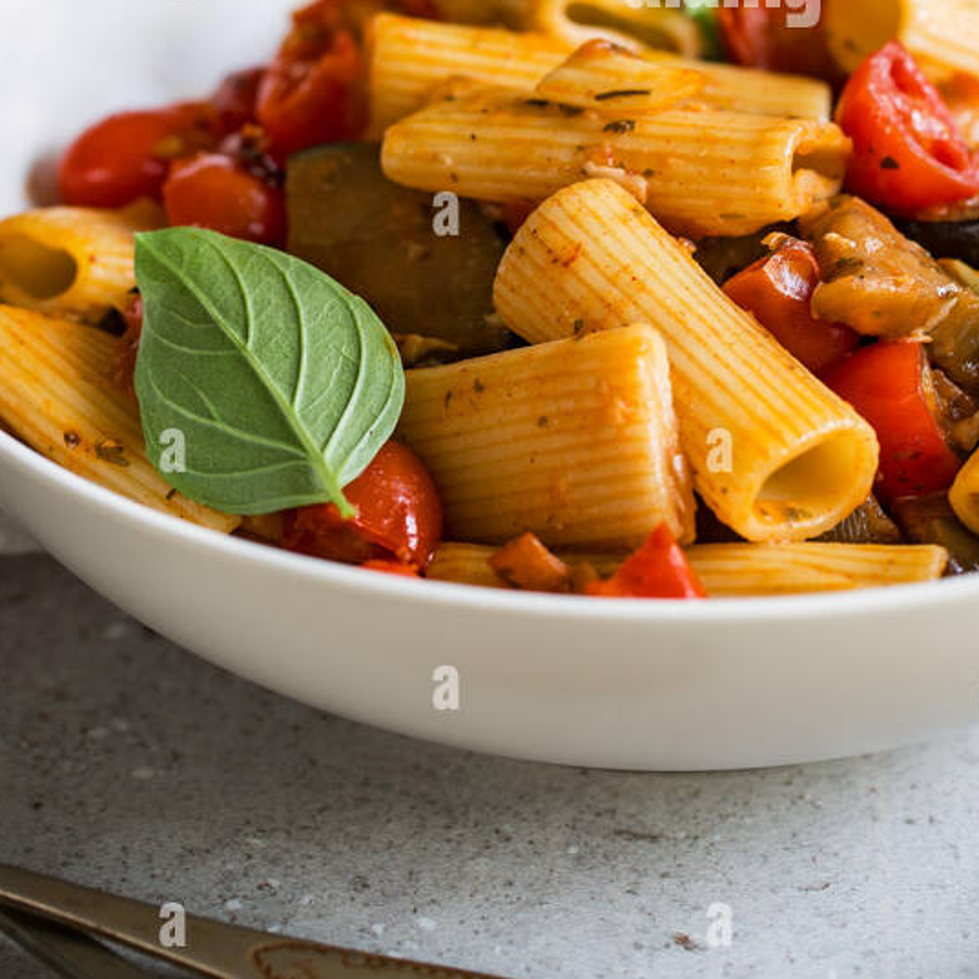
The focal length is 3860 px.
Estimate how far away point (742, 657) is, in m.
0.363
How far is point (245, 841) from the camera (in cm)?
39.6
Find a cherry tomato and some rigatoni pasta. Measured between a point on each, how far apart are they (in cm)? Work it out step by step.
Cherry tomato: at (905, 139), depth ≈ 42.6 cm
Rigatoni pasta: at (536, 57), depth ≈ 43.9 cm
Offset across the image ≈ 4.2 cm
Depth offset = 43.9 - 42.6 = 1.3 cm
Straight-line distance = √(offset across the image² + depth offset²) = √(4.2² + 1.3²) = 4.4 cm
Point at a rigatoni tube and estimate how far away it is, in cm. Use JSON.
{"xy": [620, 146], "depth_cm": 41.7}
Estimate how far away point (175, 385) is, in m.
0.387
